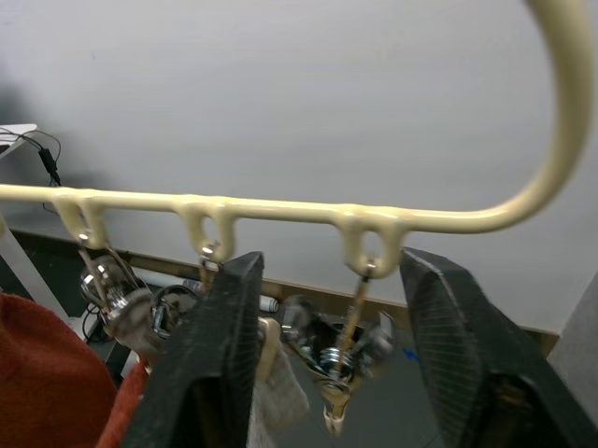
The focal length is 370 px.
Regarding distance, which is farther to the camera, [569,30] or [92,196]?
[92,196]

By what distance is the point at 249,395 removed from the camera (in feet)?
0.244

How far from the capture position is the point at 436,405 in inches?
2.94

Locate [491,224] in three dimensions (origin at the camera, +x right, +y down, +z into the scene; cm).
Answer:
(5.1, 0.1, 9.8)

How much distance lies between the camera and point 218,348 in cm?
6.3

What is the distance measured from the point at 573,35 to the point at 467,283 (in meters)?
0.049

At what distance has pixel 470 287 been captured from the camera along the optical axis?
7.5 centimetres

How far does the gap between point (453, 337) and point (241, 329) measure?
4.0 cm

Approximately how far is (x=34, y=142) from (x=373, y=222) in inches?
40.95

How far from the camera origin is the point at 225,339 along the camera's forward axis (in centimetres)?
6.4

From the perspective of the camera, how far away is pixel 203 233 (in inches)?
4.60

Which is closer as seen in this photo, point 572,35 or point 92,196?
point 572,35

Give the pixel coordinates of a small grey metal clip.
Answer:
[350,349]

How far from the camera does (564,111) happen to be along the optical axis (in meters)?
0.074

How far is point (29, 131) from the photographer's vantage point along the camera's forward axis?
34.24 inches

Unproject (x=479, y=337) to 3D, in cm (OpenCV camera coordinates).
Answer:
(3.1, 2.0, 6.4)
